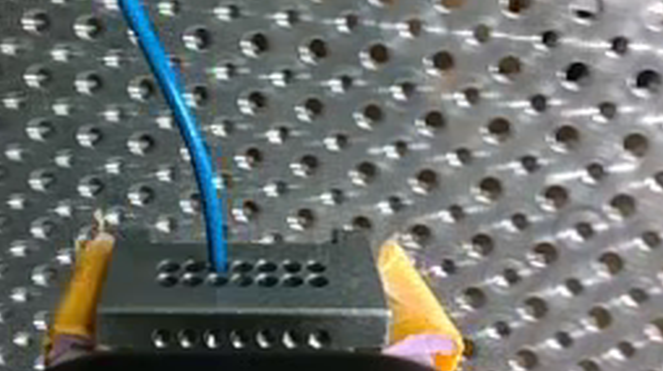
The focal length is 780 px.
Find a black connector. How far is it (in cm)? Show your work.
Location: (244, 299)
Edge pixels: (103, 291), (382, 291)
Span in pixels = 382 - 103 = 279 px
Physical span: about 3.9 cm
Depth = focal length * physical span / span in pixels = 780 * 3.9 / 279 = 10.9 cm
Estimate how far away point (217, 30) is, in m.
0.264
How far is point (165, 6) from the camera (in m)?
0.269
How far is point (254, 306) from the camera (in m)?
0.106
